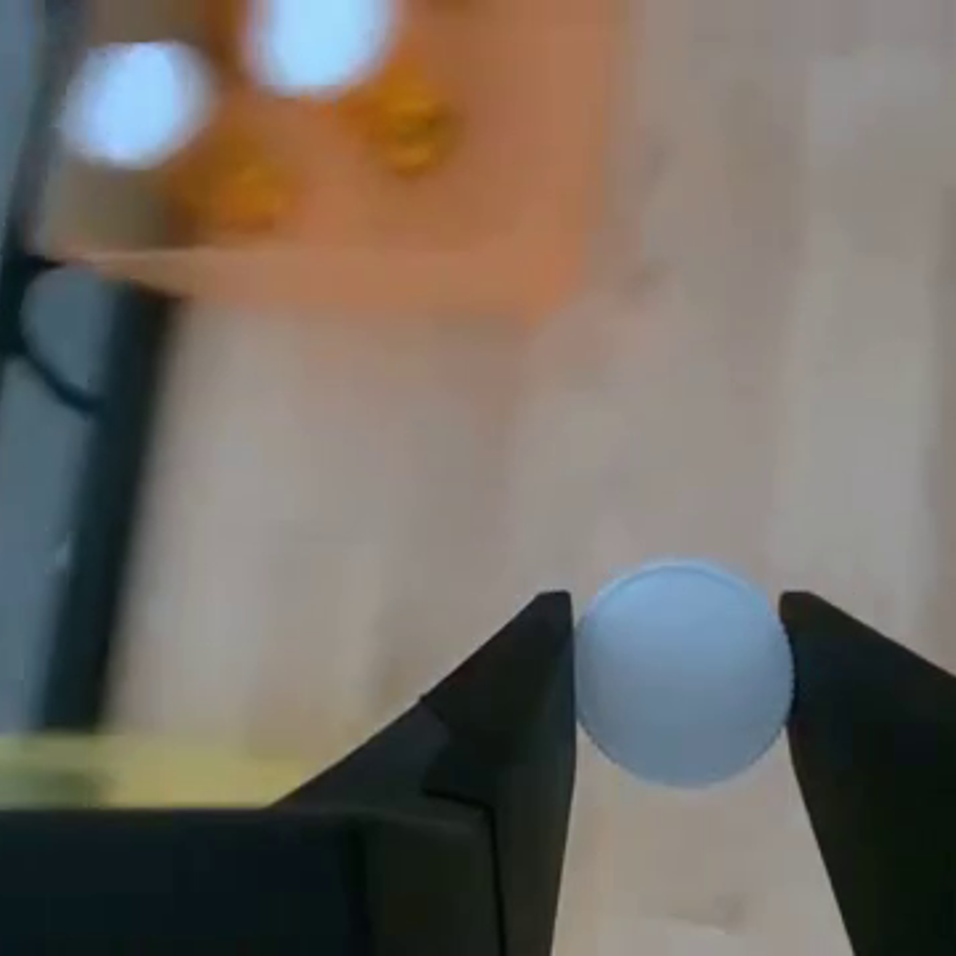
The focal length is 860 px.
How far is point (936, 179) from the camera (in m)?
0.284
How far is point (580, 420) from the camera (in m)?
0.302
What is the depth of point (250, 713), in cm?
31.6
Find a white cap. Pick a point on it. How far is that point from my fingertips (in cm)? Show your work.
Where the fingertips would meet: pixel (683, 637), depth ≈ 11.0 cm
White cap: pixel (139, 96), depth ≈ 28.5 cm
Ahead = object depth − fingertip depth = 28.5 − 11.0 = 17.5 cm
Right of the fingertips ≈ -16.6 cm
Down from the fingertips ≈ -15.0 cm
Total distance = √(ahead² + right² + down²) = √(17.5² + (-16.6)² + (-15.0)²) = 28.4 cm
